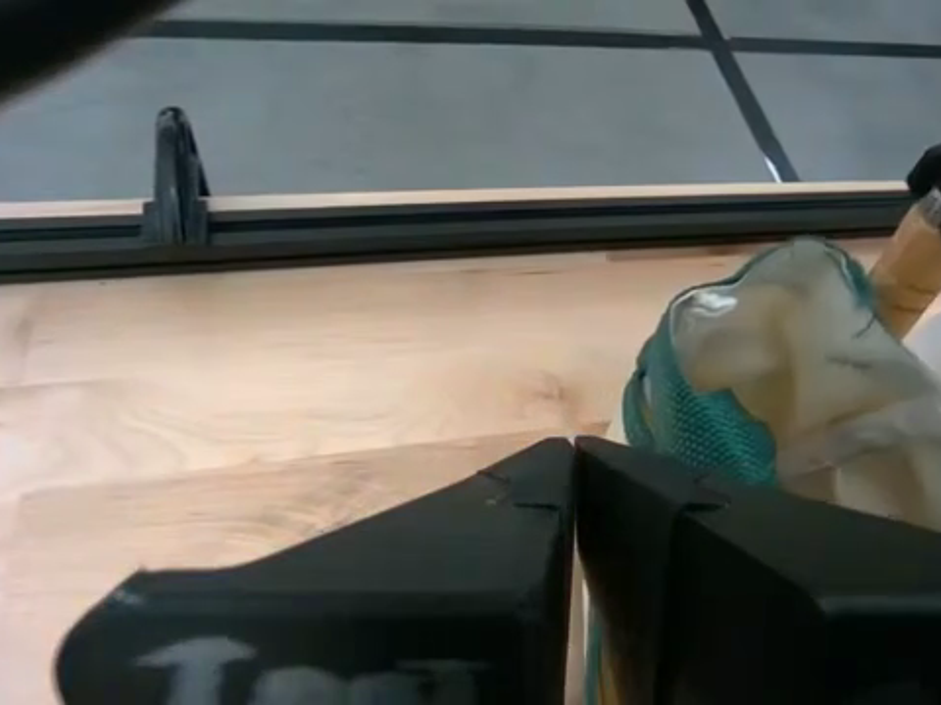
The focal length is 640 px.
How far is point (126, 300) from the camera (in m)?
0.275
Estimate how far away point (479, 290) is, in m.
0.311
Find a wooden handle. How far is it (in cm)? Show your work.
Pixel: (918, 263)
Edges: (885, 251), (937, 293)
Size in the image = √((937 − 885)² + (293 − 251)²) = 67 px
Physical size ≈ 1.7 cm
Depth = focal length × physical size ÷ size in the image = 640 × 1.7 ÷ 67 = 16.2 cm
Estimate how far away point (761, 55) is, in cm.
203.6
